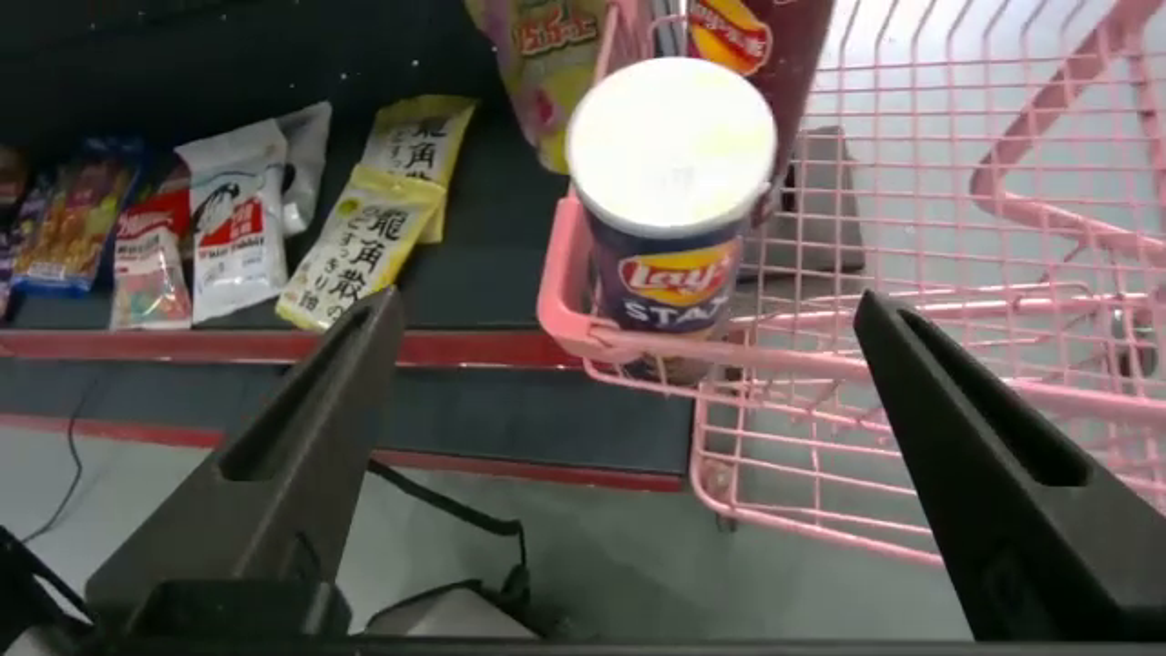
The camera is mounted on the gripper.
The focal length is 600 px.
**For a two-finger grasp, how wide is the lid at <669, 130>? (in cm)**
Roughly 6.4cm.

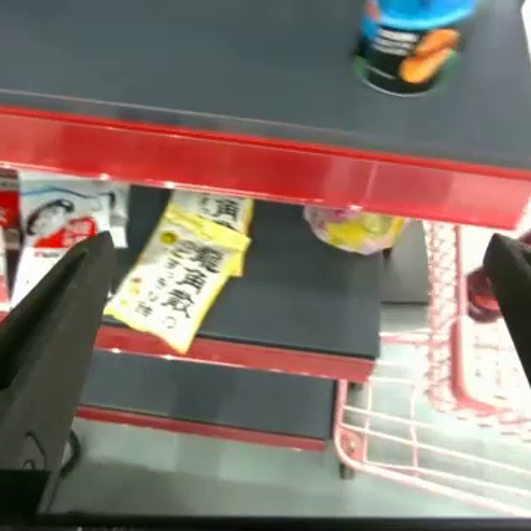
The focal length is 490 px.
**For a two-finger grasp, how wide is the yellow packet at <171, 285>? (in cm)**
Roughly 12.1cm.

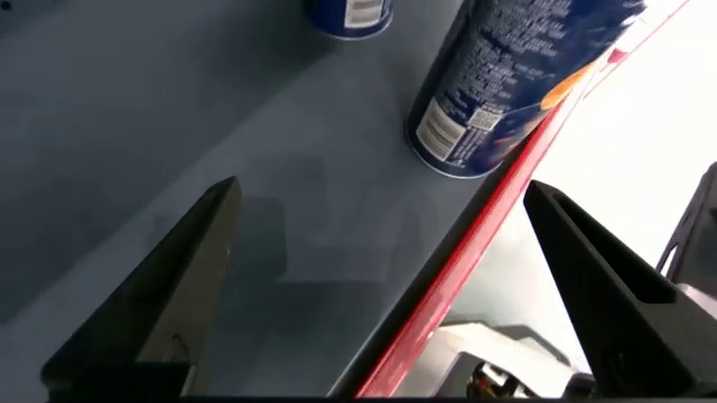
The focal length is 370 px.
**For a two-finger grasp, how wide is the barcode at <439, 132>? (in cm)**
Roughly 2.4cm.

